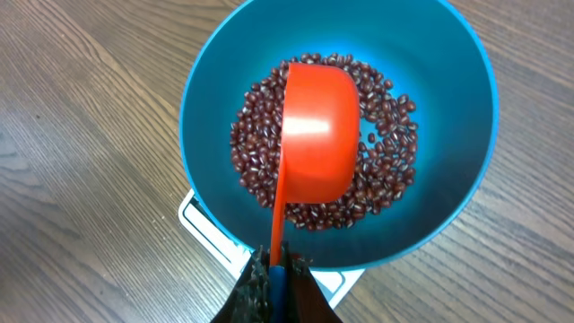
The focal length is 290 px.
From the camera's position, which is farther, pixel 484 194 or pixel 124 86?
pixel 124 86

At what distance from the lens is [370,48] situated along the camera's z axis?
0.673 feet

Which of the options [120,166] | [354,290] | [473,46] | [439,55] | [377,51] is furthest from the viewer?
[120,166]

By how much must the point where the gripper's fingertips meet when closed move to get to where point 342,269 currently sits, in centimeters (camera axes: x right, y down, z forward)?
(2.7, 1.7, 4.2)

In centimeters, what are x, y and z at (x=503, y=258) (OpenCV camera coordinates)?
(15.8, 7.1, 20.8)

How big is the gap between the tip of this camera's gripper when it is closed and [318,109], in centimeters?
5.6

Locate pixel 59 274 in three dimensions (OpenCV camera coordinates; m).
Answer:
(-0.233, 0.119, 0.298)

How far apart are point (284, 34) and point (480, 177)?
0.149m

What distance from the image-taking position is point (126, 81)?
1.055 ft

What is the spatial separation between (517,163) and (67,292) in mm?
424

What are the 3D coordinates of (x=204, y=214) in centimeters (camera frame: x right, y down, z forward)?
(-6.9, 4.8, 25.2)

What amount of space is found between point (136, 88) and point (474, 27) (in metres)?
0.331

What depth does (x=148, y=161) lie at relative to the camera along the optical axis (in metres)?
0.296

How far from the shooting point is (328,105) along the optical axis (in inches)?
4.24

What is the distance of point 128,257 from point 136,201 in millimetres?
55

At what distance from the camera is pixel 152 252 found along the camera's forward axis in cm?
27.7

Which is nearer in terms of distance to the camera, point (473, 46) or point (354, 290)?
point (473, 46)

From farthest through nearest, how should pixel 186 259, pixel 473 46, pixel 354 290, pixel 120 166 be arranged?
pixel 120 166
pixel 186 259
pixel 354 290
pixel 473 46

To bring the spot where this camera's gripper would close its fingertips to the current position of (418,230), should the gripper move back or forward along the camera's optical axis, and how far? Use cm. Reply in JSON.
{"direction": "forward", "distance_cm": 4.8}

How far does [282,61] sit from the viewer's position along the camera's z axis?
0.220m

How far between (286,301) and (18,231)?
0.389 metres

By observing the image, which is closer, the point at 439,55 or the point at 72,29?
the point at 439,55

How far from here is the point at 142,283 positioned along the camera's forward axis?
274 mm

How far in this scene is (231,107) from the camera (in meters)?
0.214

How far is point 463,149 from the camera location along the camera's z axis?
0.494ft

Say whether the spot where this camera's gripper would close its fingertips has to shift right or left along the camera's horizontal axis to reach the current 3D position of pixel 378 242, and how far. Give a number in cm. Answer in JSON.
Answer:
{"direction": "right", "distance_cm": 5.2}

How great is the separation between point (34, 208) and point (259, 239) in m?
0.309
